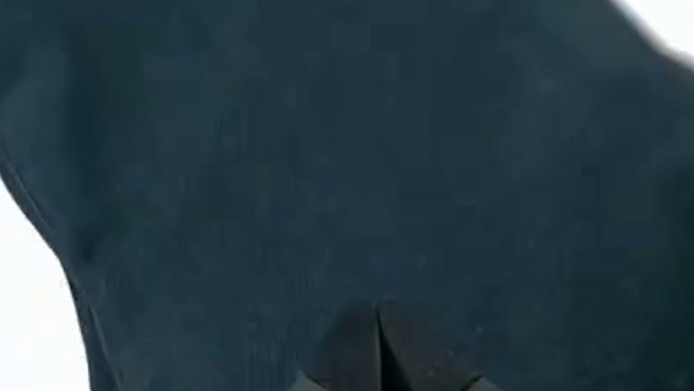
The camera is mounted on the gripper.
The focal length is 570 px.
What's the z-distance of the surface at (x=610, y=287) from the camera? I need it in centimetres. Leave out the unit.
19
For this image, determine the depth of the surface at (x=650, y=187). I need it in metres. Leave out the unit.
0.20
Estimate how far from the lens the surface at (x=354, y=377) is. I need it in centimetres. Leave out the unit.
7
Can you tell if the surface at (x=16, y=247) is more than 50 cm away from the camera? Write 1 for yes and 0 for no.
0
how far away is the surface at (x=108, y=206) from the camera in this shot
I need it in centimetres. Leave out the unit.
24
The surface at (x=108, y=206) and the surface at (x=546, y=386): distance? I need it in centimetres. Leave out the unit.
18
